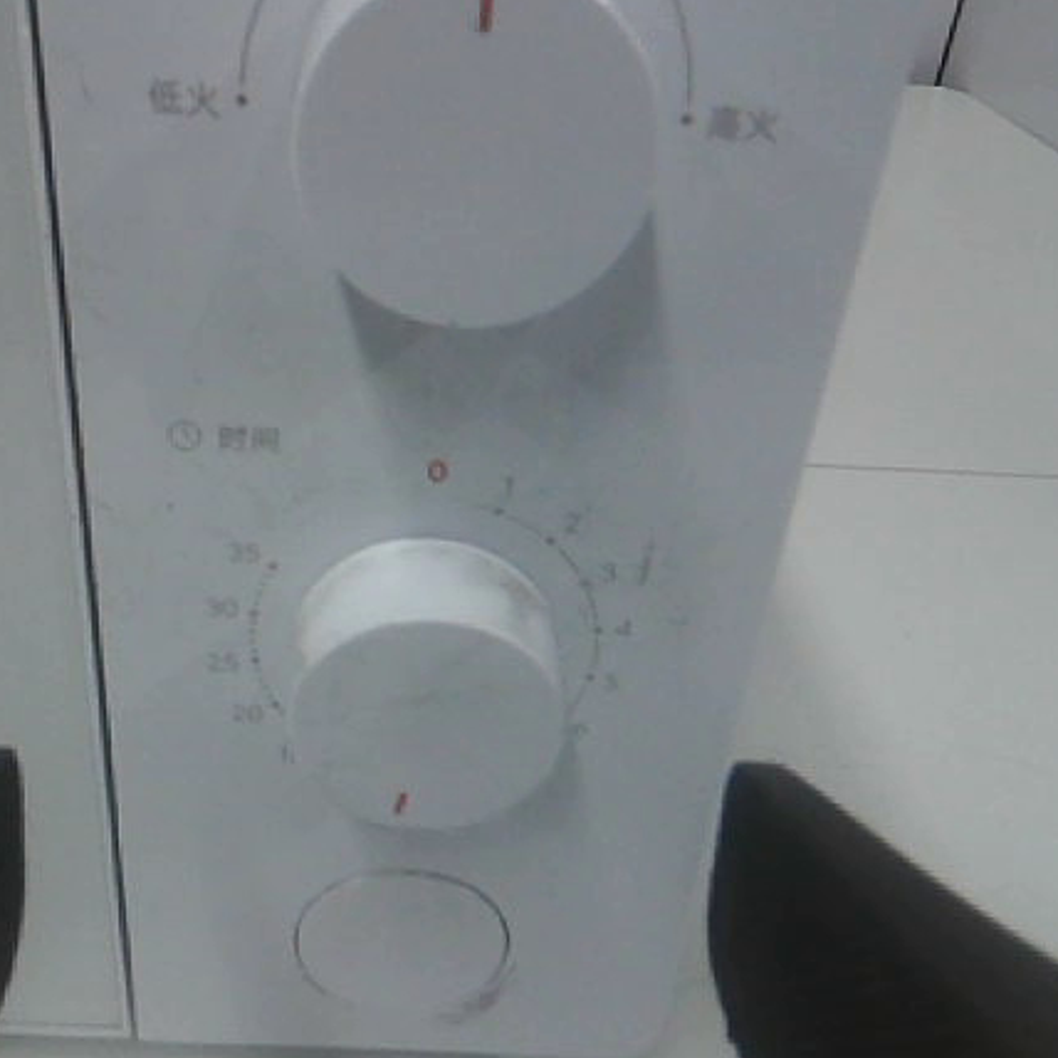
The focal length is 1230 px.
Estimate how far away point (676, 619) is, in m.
0.170
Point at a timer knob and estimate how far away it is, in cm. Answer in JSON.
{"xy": [428, 681], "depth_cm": 15.5}
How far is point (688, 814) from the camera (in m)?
0.190
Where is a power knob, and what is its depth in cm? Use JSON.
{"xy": [480, 134], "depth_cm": 12.2}
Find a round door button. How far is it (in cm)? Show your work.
Pixel: (404, 940)
Edges: (298, 930), (507, 954)
Span in the image = sqrt((507 - 298)^2 + (954 - 930)^2) = 210 px
Actual span ≈ 3.5 cm
Distance = focal length * actual span / span in the image = 1230 * 3.5 / 210 = 20.5 cm
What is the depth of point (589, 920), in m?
0.202
